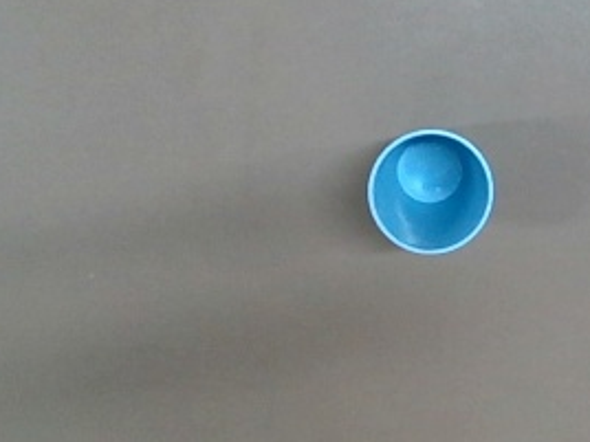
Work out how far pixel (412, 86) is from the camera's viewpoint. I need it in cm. Roughly 61.2 cm.
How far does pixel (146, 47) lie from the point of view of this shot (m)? 0.637 m from the camera.
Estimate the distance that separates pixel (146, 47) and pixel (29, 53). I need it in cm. I'd say 8.7 cm.
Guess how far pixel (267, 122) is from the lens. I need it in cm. 63.5 cm.
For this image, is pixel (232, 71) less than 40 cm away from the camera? No.
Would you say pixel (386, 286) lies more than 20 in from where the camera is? Yes.
